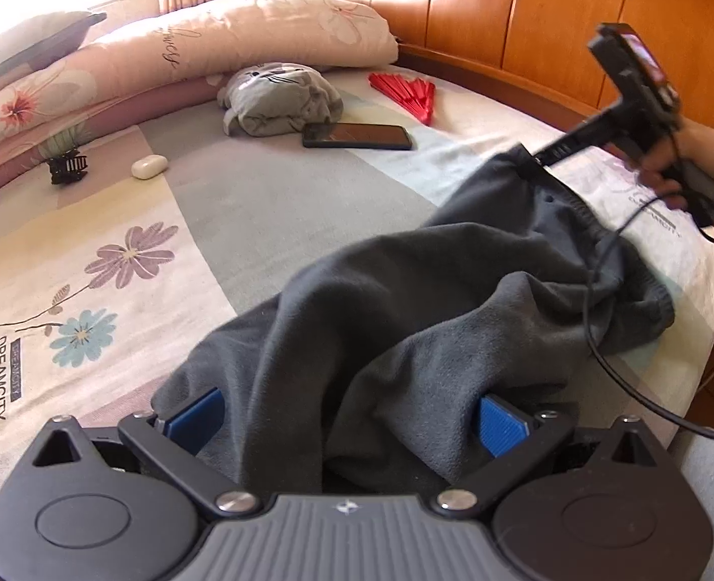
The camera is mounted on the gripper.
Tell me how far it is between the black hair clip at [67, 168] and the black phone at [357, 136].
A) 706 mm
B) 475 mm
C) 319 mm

B) 475 mm

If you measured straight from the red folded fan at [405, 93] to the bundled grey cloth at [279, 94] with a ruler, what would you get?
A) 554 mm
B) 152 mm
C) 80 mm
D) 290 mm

D) 290 mm

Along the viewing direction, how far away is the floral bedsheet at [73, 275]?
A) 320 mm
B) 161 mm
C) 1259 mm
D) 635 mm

A) 320 mm

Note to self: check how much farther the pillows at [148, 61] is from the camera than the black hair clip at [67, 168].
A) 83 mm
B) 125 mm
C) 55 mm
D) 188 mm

A) 83 mm

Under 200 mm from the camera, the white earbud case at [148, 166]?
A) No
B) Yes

A) No

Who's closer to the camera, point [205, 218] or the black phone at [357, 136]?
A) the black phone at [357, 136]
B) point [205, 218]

B) point [205, 218]

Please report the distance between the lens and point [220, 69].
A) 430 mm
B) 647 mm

B) 647 mm

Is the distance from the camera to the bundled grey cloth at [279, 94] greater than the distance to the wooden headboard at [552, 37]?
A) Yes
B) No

B) No

